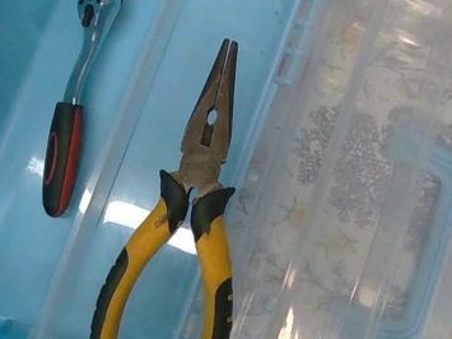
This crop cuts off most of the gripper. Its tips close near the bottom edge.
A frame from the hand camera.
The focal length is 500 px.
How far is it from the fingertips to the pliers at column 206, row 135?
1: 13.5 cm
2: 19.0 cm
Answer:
1
